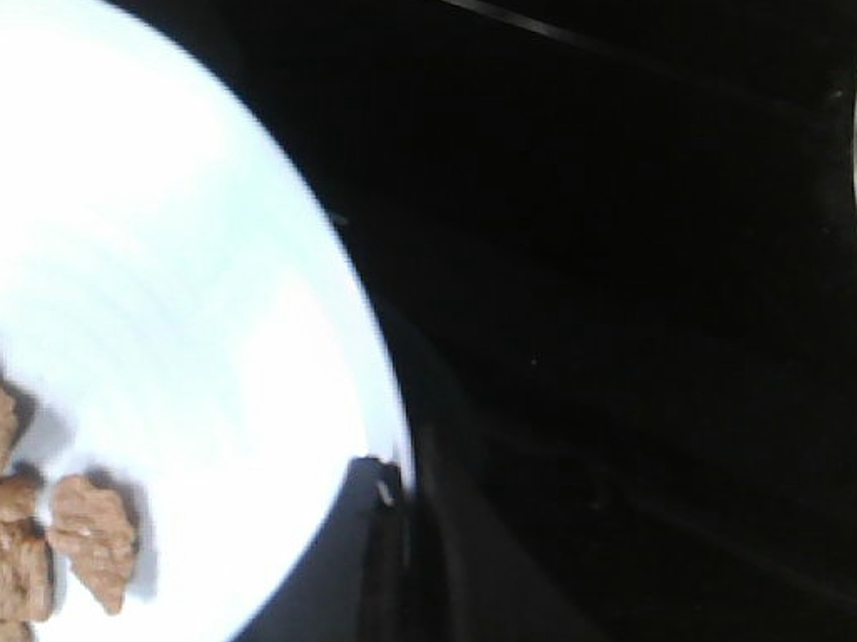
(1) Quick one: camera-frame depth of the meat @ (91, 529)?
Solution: 15.0 cm.
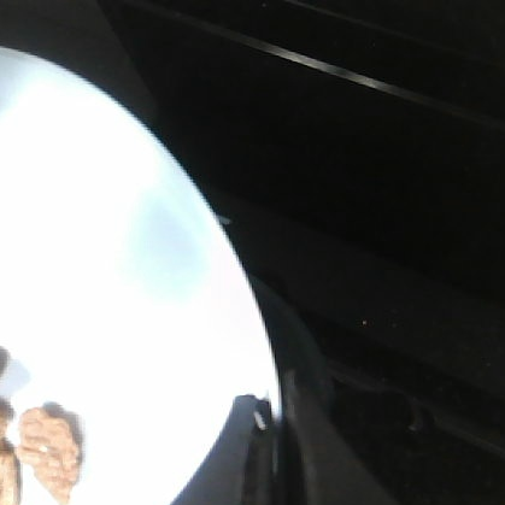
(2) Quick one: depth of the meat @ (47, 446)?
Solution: 14.5 cm.
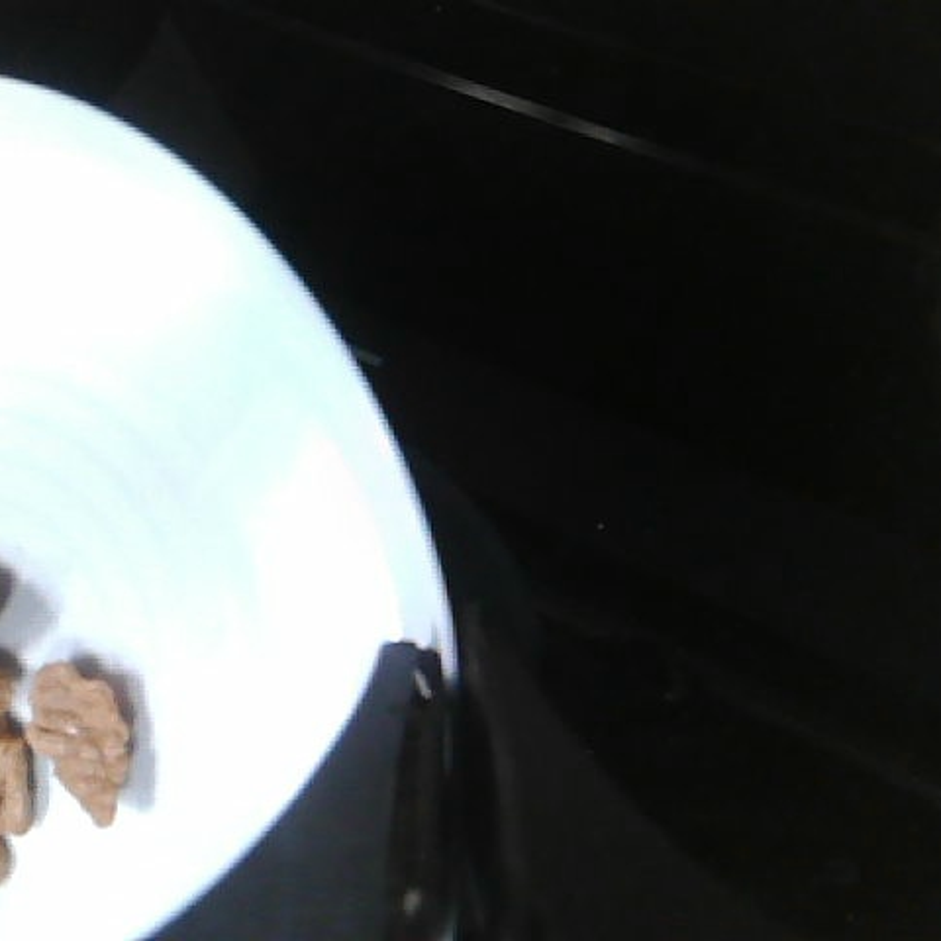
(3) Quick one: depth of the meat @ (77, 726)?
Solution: 15.1 cm.
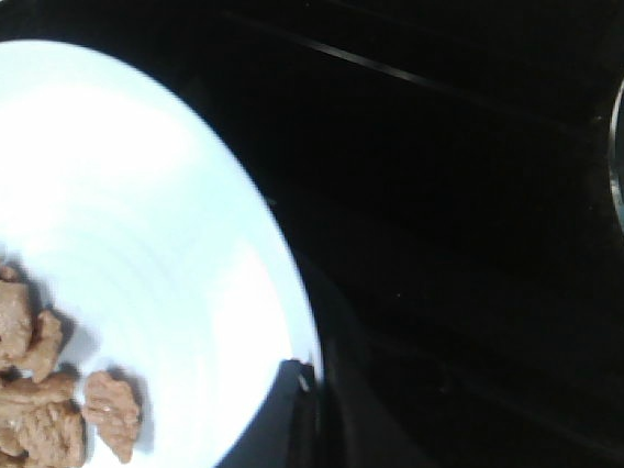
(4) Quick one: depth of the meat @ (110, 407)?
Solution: 14.1 cm.
